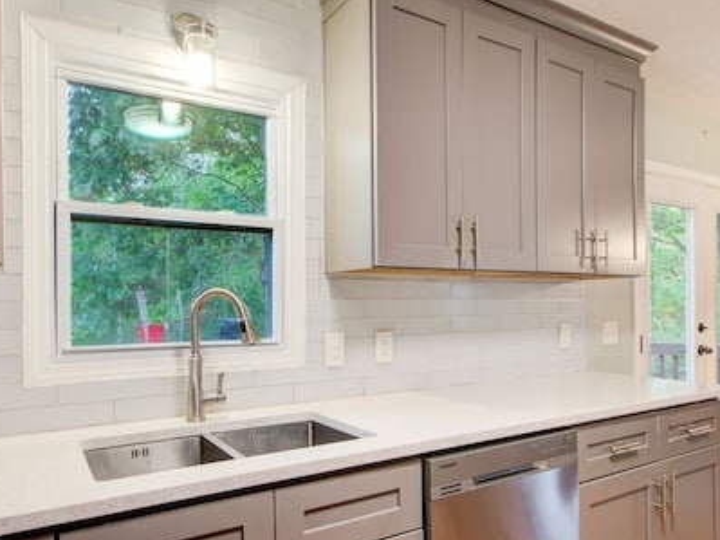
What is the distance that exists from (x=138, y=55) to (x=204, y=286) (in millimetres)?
781

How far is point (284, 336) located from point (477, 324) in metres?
0.97

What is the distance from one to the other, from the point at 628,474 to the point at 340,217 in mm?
1377

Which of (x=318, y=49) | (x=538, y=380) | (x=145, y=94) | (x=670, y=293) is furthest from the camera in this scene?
(x=670, y=293)

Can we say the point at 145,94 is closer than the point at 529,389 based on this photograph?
Yes

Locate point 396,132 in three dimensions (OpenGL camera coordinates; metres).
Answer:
(0.12, 0.46, -1.88)

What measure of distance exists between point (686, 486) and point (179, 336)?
203 centimetres

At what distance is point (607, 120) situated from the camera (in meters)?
2.51

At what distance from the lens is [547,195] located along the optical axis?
7.55 feet

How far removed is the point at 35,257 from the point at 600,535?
203 cm

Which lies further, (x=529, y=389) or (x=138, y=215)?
(x=529, y=389)

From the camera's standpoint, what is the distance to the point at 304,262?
2.04m

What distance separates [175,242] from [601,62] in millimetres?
1981

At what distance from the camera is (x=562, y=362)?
2840 mm

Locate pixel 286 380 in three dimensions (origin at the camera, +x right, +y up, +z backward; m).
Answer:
(-0.27, -0.40, -1.97)

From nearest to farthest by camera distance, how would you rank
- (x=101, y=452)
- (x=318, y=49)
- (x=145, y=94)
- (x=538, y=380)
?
(x=101, y=452), (x=145, y=94), (x=318, y=49), (x=538, y=380)

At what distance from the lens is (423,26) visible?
194 centimetres

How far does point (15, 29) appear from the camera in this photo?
1.53 m

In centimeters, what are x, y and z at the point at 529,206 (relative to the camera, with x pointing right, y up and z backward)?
(66, 25, -223)

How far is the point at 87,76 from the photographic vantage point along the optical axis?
1.66m

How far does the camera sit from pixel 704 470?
233cm

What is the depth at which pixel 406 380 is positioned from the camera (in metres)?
2.28

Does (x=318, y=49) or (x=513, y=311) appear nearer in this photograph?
(x=318, y=49)
